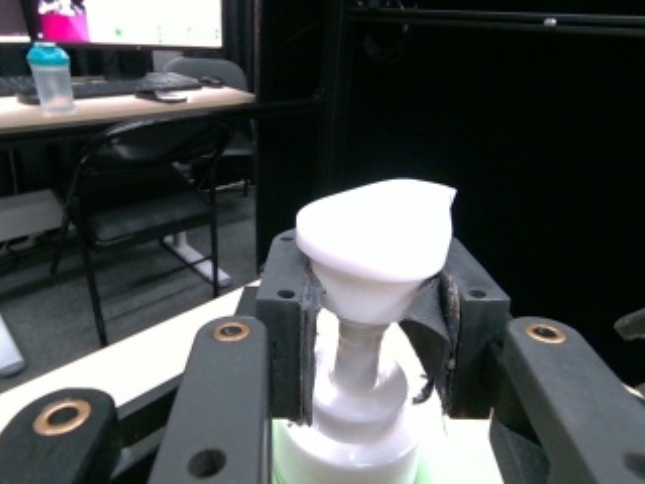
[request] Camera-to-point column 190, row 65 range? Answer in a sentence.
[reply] The distance between the lens and point column 190, row 65 is 2187 mm.
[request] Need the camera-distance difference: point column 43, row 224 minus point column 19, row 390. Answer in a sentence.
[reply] Depth-wise, point column 43, row 224 exceeds point column 19, row 390 by 1096 mm.
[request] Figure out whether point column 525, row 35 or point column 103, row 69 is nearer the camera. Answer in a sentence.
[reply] Of point column 103, row 69 and point column 525, row 35, the one in front from the camera's view is point column 525, row 35.
